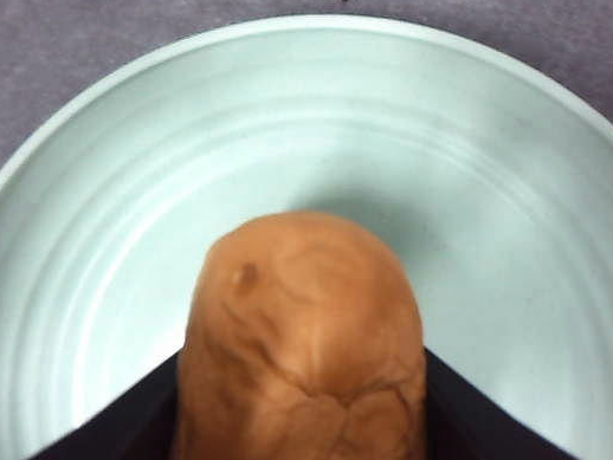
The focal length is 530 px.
I need the actual distance from point x=282, y=330 to the potato at pixel x=304, y=362, not the on-screen one.
about 0.007 m

What is the distance between the green plate at pixel x=524, y=186 and point x=251, y=342, measured point to point?
about 0.090 m

Which is closer: the green plate at pixel x=524, y=186, the potato at pixel x=304, y=362?
the potato

Say which is more distant from the camera: point x=226, y=334 or point x=408, y=251.
point x=408, y=251

the depth at point x=251, y=342?
about 0.092 m

Is point x=104, y=265 further away from the camera than point x=391, y=451? Yes or no?
yes

what depth is point x=320, y=127 at
about 0.147 m

